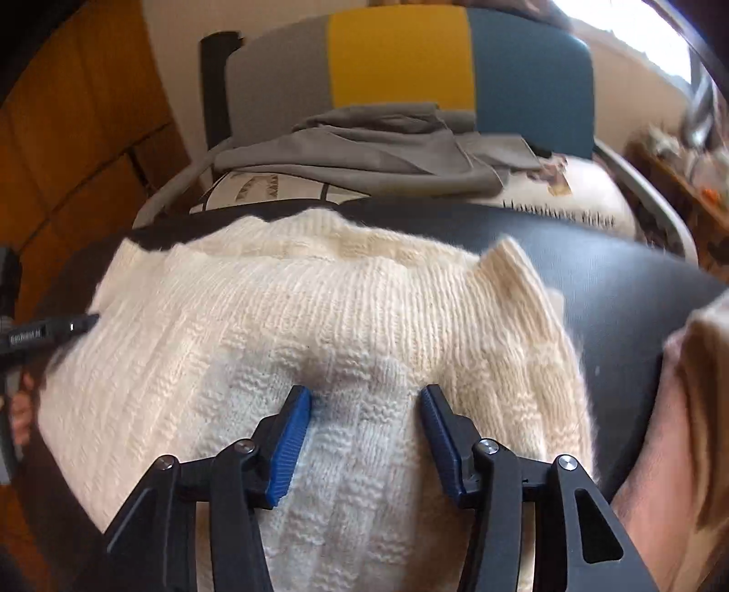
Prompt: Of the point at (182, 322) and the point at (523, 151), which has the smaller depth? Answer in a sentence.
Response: It looks like the point at (182, 322) is nearer.

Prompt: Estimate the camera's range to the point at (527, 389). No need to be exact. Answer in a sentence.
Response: The depth is 4 inches.

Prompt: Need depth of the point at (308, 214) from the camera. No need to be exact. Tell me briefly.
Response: 9 inches from the camera.

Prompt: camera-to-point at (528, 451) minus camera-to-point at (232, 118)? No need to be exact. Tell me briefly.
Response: Roughly -23 inches.

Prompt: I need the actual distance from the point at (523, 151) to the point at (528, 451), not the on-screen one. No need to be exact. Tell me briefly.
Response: Looks like 24 inches.

